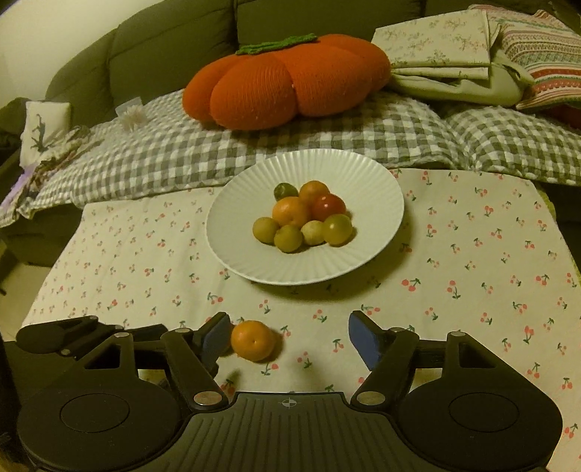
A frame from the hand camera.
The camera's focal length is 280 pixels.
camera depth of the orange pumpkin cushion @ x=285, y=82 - 332 mm.
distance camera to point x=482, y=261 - 236 mm.
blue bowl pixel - Not in this picture.
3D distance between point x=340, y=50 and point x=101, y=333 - 441 mm.
